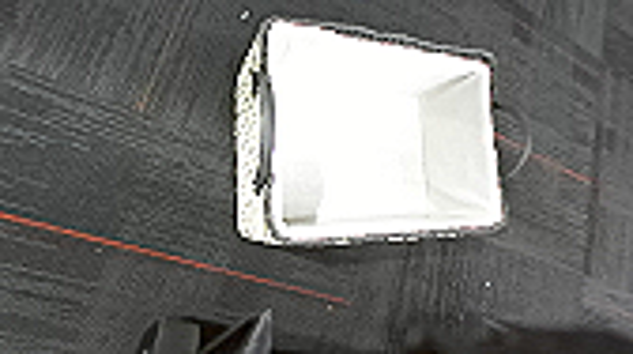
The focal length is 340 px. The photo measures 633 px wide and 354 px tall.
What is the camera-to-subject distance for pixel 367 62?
521 millimetres

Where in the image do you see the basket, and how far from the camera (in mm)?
(378,133), 644 mm

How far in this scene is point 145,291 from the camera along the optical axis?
0.49m

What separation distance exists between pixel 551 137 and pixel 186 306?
94.2 centimetres

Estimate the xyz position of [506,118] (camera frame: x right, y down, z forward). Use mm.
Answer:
(474, -165, 818)

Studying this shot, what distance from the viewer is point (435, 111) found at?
64.1cm

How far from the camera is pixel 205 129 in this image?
1.791 ft

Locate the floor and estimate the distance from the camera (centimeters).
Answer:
[114, 141], 49.5 centimeters

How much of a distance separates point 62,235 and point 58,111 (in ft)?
0.57

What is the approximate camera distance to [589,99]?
950 millimetres

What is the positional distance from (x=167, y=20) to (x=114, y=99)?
0.513 feet

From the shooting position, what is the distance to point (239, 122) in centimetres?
54.1

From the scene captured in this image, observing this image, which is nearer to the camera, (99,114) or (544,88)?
(99,114)

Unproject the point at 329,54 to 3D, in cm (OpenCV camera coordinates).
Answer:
(2.6, -19.3, 49.3)

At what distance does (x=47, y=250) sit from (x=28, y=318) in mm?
88

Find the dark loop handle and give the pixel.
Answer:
(265, 133)

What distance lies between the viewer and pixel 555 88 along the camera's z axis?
897mm

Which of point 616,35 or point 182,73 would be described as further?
point 616,35

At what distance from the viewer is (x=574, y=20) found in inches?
37.90

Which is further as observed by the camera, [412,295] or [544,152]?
[544,152]
